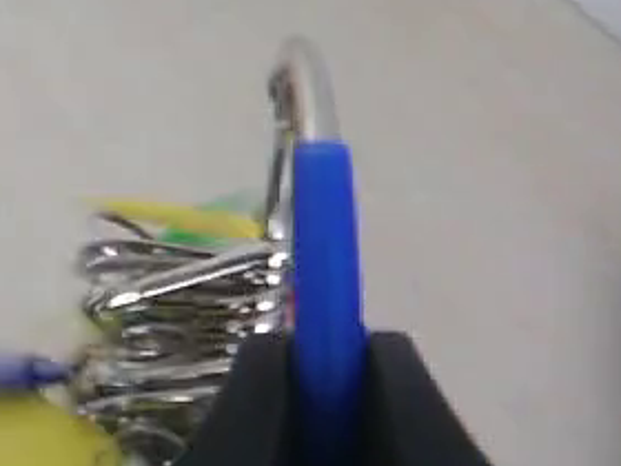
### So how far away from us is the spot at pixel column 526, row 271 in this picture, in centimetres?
49.0 centimetres

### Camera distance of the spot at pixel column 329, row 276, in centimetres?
11.3 centimetres

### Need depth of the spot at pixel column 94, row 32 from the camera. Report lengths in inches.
20.6 inches

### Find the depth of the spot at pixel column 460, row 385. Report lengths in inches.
17.9 inches

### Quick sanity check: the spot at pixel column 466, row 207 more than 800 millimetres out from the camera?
nope

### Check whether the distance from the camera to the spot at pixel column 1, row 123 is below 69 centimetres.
yep

